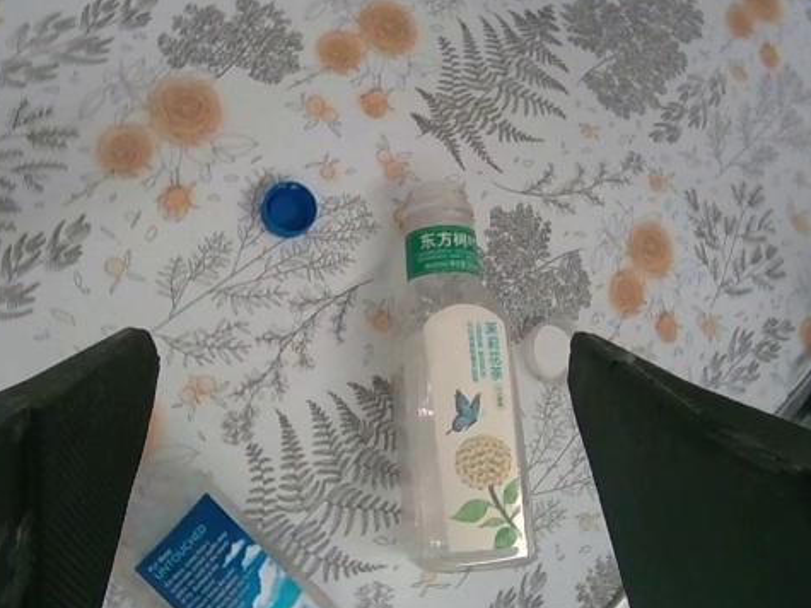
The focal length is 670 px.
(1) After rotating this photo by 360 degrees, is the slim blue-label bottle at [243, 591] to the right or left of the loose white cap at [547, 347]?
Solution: left
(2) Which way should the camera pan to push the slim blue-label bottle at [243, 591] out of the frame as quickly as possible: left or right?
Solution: right
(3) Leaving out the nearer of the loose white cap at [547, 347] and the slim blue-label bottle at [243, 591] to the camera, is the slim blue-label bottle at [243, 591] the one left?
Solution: no
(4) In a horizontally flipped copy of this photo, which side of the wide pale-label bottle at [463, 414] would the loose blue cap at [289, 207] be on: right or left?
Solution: right
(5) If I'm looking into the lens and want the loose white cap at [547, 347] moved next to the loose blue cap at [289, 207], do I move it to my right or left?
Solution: right
